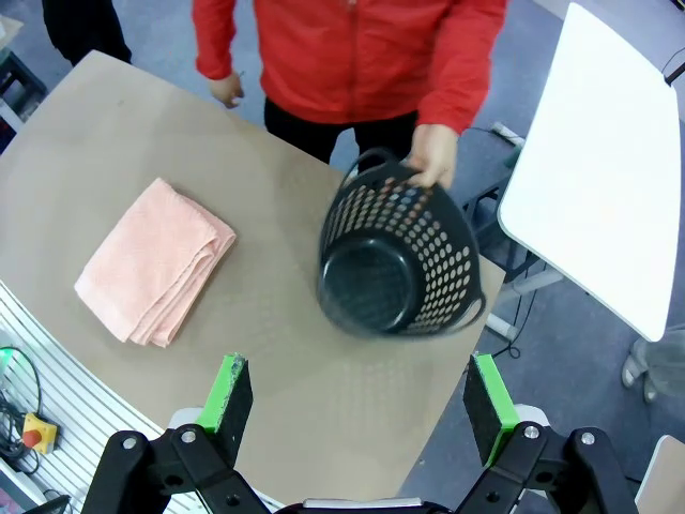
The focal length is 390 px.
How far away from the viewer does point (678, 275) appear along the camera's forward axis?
1863 millimetres

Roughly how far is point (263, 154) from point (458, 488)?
1583mm

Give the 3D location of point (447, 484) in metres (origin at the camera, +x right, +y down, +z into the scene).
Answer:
(0.462, 0.980, 1.486)

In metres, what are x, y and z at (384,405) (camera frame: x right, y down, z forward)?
(0.073, 0.252, 0.659)

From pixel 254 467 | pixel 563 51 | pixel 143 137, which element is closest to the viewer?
pixel 254 467

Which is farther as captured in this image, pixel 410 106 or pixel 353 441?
pixel 410 106

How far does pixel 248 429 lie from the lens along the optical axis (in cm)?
62.1

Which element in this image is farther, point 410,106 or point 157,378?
point 410,106

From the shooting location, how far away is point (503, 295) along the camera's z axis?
1.315 meters

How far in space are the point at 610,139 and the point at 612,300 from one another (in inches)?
19.50

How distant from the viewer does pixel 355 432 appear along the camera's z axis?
0.641 m

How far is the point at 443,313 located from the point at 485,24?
0.487 m

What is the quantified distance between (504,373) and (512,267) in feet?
1.577

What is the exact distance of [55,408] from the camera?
692 mm

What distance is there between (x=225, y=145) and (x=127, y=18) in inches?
82.77

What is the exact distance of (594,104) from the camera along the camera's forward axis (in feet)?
3.098

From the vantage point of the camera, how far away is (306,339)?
673 mm

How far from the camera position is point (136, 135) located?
73.6 centimetres

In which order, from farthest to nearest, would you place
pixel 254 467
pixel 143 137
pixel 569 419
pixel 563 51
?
pixel 569 419 > pixel 563 51 > pixel 143 137 > pixel 254 467

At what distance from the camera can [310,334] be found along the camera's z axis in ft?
2.218

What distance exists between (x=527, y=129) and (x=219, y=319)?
80.36 inches

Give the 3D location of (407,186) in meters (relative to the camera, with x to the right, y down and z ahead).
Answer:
(0.097, -0.118, 0.579)

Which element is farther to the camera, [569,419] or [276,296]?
[569,419]
